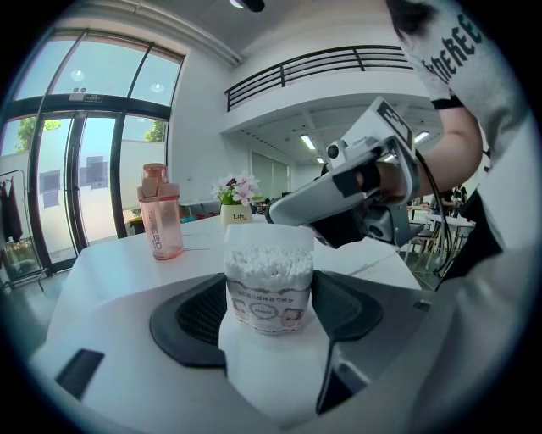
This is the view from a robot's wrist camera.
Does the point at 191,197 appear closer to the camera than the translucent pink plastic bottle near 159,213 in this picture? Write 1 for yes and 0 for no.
0

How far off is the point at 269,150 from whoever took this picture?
Approximately 4.5 metres.

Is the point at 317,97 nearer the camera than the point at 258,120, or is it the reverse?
The point at 317,97 sits closer.

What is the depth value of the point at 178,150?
Looks like 1.9 metres.

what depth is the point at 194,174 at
The depth is 2.3 metres.

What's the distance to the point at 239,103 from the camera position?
Somewhere near 2.4 metres.

